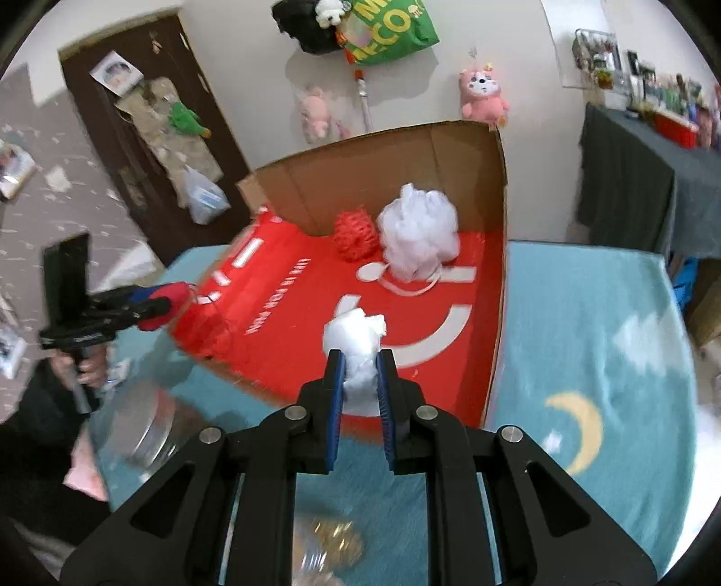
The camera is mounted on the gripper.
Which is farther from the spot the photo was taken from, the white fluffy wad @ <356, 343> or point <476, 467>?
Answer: white fluffy wad @ <356, 343>
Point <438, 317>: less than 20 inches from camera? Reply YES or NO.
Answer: YES
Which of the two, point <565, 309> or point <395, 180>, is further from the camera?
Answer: point <395, 180>
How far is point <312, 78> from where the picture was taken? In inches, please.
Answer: 40.2
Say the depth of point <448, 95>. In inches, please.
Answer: 34.4
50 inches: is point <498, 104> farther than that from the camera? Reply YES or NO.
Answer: NO
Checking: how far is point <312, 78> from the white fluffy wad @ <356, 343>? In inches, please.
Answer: 53.7
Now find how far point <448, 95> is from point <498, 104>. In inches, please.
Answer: 8.5
